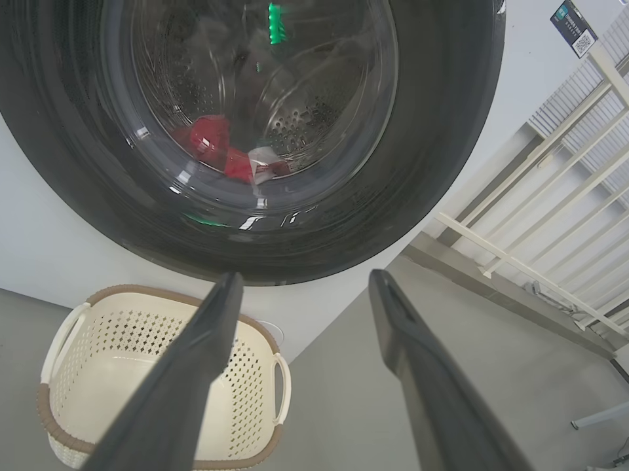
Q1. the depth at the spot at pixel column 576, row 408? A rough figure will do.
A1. 141 cm.

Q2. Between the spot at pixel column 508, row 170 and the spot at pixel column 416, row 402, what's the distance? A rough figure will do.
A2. 185 cm.

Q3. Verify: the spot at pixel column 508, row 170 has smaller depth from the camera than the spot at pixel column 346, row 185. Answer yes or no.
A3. No.

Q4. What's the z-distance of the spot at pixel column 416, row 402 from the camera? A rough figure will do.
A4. 7 cm.

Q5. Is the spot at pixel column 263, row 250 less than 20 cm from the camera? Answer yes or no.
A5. No.

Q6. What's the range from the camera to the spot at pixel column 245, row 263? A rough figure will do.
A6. 43 cm.

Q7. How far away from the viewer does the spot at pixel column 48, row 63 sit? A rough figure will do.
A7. 29 cm.

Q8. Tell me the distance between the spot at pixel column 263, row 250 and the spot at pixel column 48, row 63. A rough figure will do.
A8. 29 cm.

